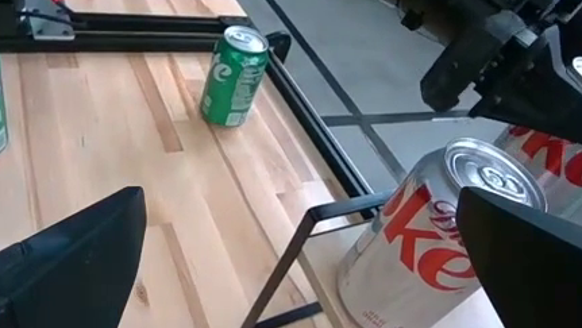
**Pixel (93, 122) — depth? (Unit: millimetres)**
505 millimetres.

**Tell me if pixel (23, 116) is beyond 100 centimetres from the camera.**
No.

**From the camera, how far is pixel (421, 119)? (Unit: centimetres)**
234.2 centimetres.

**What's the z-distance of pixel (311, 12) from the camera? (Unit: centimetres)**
279.3 centimetres.

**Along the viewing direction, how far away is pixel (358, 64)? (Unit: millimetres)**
2521 millimetres.

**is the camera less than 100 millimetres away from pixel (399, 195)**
No.

